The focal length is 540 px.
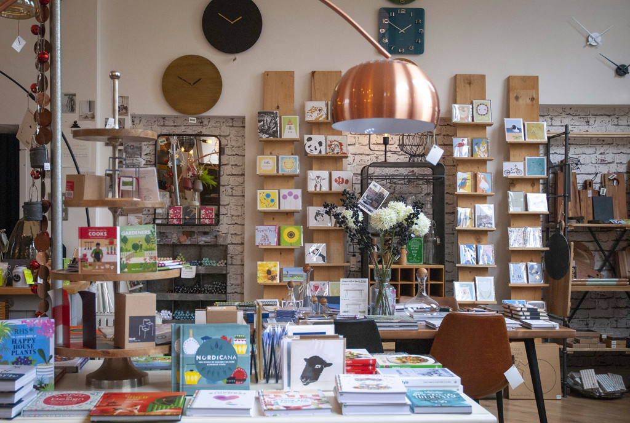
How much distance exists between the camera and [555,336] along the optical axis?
10.9 feet

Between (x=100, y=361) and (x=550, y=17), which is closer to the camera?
(x=100, y=361)

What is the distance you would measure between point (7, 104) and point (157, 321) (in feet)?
11.8

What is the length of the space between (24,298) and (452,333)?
3193 millimetres

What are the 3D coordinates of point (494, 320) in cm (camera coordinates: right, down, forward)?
(101, 62, 307)

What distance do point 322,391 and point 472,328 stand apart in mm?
1338

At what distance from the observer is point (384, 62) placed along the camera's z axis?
2.03 meters

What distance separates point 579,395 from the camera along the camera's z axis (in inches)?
194

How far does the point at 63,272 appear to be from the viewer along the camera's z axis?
2.15m

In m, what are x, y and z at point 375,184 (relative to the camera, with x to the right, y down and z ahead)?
(0.53, -0.24, 4.79)

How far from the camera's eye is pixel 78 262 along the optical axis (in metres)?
2.27

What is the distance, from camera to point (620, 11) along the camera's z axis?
18.4 ft

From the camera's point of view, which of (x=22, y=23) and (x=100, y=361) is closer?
(x=100, y=361)

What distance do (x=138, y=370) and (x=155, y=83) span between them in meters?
3.89

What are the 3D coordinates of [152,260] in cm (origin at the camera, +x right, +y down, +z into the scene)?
(-64, 20, 216)

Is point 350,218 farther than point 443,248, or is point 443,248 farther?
point 443,248

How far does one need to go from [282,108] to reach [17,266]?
9.11 ft

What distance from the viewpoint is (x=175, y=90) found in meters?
5.48

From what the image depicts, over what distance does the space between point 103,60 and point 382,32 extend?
2834mm

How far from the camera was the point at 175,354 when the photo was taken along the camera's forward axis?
205cm

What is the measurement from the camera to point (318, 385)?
2.08 metres

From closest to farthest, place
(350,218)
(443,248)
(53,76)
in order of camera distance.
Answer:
1. (53,76)
2. (350,218)
3. (443,248)

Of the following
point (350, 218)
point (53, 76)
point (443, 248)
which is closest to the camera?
point (53, 76)
